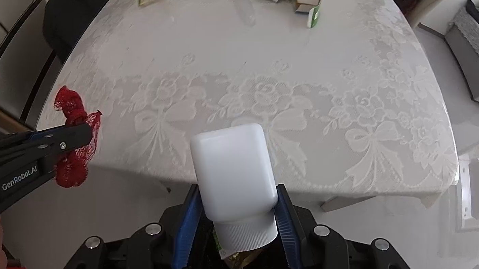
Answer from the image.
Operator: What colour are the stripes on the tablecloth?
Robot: The tablecloth has no stripes; it has a pattern of flowers and bows.
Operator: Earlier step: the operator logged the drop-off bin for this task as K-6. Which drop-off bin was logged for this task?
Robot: The drop-off bin was logged as K-6.
Operator: I'm curious how wide the white plastic bottle seen at x=231, y=169 is. Use millimetres. Reply in plain English.
Robot: Probably around 38 mm.
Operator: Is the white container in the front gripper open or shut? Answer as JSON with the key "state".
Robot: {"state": "shut"}
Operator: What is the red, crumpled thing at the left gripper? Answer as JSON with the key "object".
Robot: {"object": "mesh netting"}
